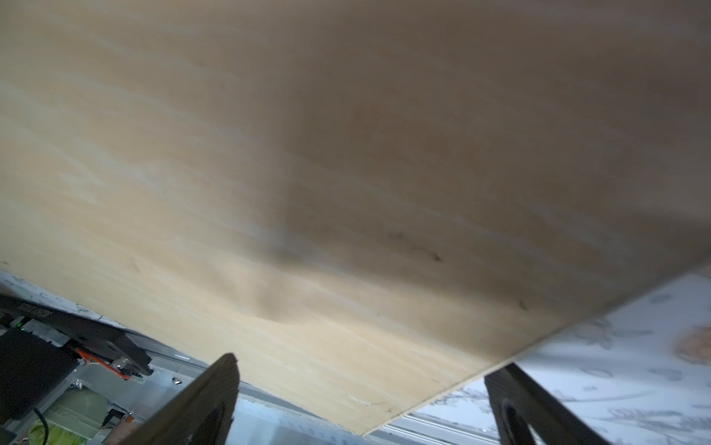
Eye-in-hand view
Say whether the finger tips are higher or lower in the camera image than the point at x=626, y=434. higher
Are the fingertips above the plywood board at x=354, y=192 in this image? no
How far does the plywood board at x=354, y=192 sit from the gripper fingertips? 6.8 cm
